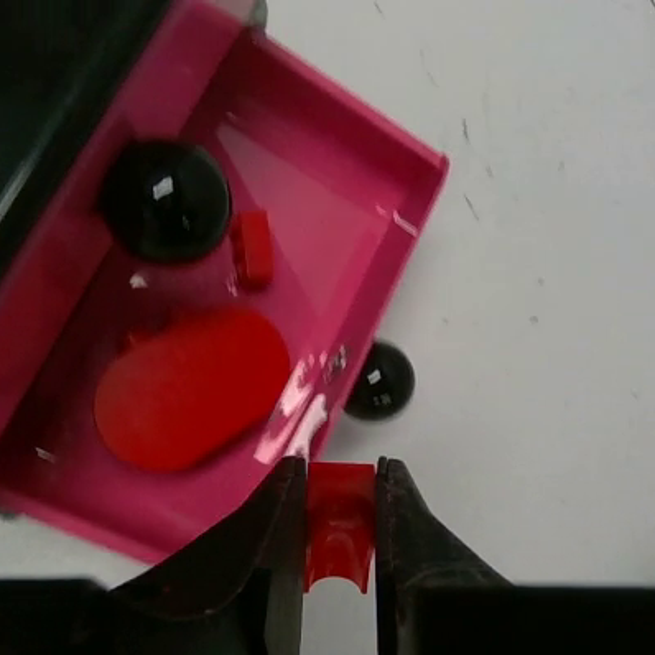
Q1. Hit the dark shiny round knob seen at (167, 190) from its left side, as seen in the image: would it move toward the picture's middle?
A1. yes

Q2. Suppose a lens blur is added that grows stronger with distance from the camera. Which of the small red lego seen at (250, 231) or the dark shiny round knob seen at (167, 190) would be more blurred?
A2. the small red lego

